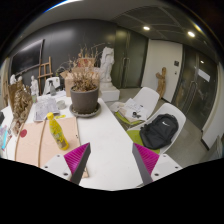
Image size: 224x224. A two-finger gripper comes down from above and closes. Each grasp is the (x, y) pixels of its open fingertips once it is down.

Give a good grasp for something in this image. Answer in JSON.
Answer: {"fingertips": [[45, 125], [58, 116]]}

